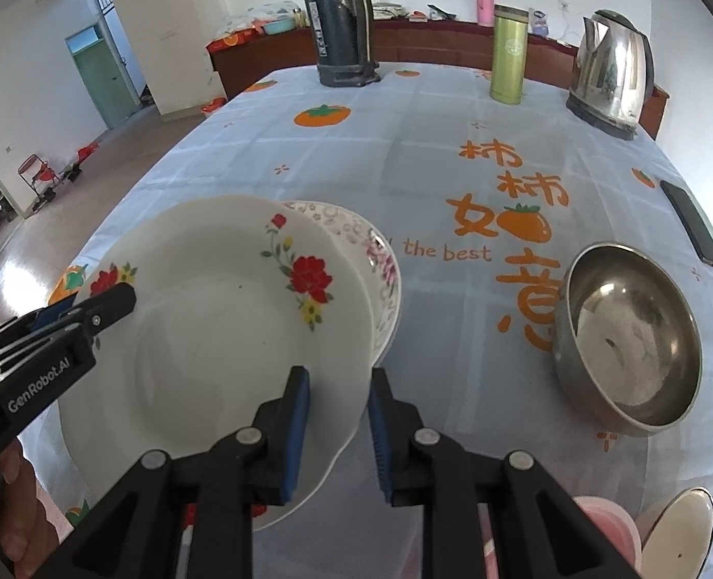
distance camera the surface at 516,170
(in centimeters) 31.0 centimeters
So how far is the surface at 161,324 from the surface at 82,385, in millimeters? 64 millimeters
